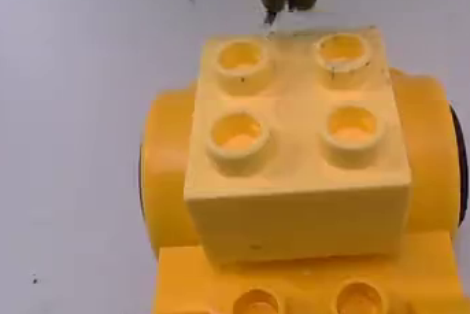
The pale yellow brick has a width of three centimetres.
The camera is separated from the pale yellow brick by eight centimetres.
